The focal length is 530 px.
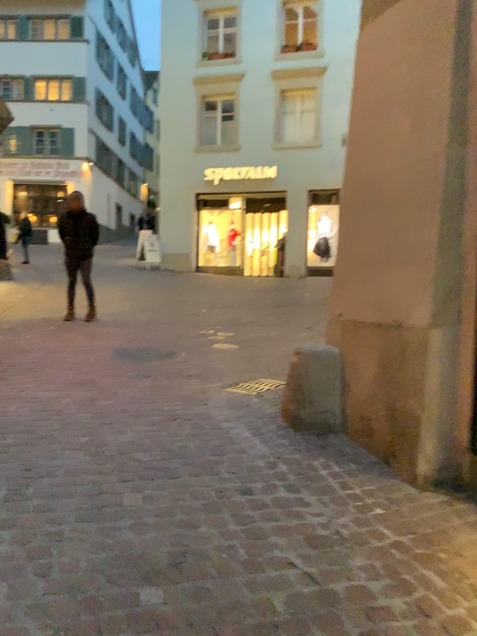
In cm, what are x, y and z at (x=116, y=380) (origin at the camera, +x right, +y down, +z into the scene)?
(-96, 55, 419)

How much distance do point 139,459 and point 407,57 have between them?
103 inches

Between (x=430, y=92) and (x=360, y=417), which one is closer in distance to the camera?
(x=430, y=92)

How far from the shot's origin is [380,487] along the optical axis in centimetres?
260

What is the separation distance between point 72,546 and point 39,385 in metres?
2.23

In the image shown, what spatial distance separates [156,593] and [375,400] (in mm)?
1699

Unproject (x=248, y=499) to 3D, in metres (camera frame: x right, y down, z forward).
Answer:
(0.05, 0.86, 2.41)

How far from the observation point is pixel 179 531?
6.91 ft

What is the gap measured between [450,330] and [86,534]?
74.9 inches

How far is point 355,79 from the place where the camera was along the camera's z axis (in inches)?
130

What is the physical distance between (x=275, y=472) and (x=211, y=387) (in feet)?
4.79

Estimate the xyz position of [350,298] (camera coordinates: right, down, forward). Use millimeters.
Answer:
(692, -79, 3230)

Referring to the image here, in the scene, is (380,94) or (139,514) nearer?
(139,514)

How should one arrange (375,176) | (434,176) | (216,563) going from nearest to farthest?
(216,563) < (434,176) < (375,176)

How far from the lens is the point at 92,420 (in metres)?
3.25

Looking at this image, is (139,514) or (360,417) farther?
(360,417)

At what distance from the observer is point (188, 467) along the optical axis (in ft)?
8.82

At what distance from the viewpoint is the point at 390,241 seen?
2.96m

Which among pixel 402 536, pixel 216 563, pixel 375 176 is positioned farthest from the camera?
pixel 375 176

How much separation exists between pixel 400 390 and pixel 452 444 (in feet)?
1.21

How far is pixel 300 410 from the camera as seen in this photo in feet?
10.7

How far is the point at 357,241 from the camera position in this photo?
10.5 feet

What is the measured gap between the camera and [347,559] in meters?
2.02
